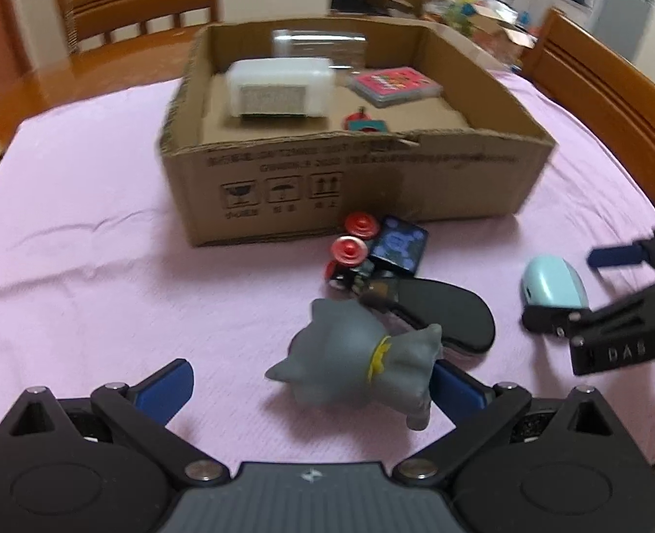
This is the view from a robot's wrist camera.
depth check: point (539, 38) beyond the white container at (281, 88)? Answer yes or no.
yes
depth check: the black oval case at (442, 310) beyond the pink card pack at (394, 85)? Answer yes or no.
no
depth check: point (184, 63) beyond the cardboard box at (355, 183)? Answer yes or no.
yes
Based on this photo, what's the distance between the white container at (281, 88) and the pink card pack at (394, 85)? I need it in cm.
Straight-line distance, the white container at (281, 88) to the pink card pack at (394, 85): 13.2 centimeters.
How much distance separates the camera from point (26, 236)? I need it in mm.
Point (26, 236) appears at a camera distance of 217 millimeters.
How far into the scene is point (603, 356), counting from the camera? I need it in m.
The range from the camera to point (603, 356) is 0.133 meters.
